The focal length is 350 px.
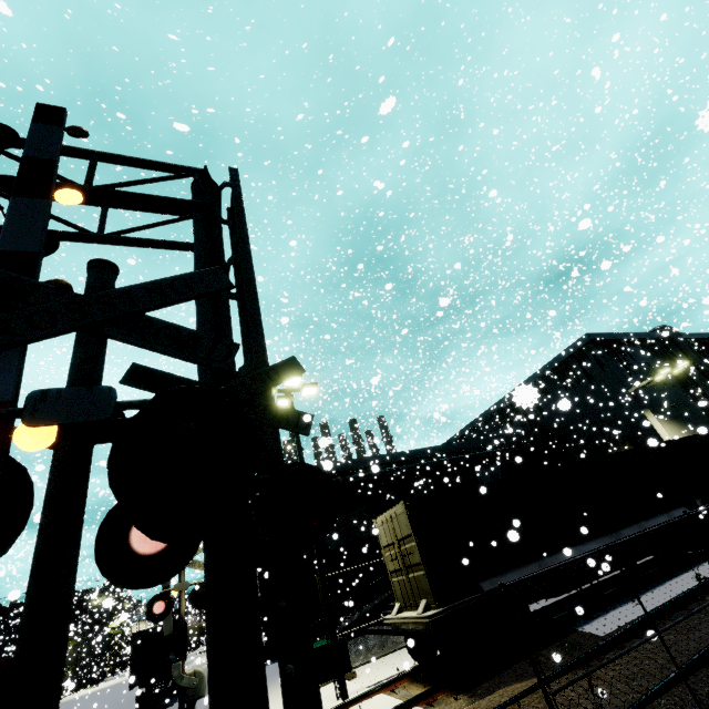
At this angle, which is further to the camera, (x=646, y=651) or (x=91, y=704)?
(x=91, y=704)

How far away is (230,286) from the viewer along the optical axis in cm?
289

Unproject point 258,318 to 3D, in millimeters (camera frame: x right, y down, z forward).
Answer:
(-1201, -451, 4441)

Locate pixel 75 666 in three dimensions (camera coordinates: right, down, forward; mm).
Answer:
(-39100, 43764, 49750)

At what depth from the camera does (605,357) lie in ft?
105

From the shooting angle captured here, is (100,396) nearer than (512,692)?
Yes

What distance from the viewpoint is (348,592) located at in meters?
24.0

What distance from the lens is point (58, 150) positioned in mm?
3375

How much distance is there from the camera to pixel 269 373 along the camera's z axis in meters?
3.79

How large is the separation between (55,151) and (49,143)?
13 cm

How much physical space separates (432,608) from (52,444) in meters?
10.2

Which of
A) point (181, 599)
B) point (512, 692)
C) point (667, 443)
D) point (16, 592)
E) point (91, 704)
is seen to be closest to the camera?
point (16, 592)

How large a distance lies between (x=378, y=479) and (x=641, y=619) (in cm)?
2063

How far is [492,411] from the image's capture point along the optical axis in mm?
43000

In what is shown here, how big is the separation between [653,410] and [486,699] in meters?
32.8

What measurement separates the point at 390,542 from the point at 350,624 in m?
13.1

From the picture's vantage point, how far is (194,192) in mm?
5477

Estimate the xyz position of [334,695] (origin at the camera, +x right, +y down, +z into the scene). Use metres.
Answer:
(-0.60, 10.03, 10.44)

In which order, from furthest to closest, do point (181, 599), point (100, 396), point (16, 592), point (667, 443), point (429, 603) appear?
1. point (667, 443)
2. point (181, 599)
3. point (429, 603)
4. point (16, 592)
5. point (100, 396)

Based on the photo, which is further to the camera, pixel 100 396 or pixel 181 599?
pixel 181 599

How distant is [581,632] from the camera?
9.29m

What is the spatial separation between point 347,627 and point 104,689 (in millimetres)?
41638

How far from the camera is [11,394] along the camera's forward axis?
2055 millimetres
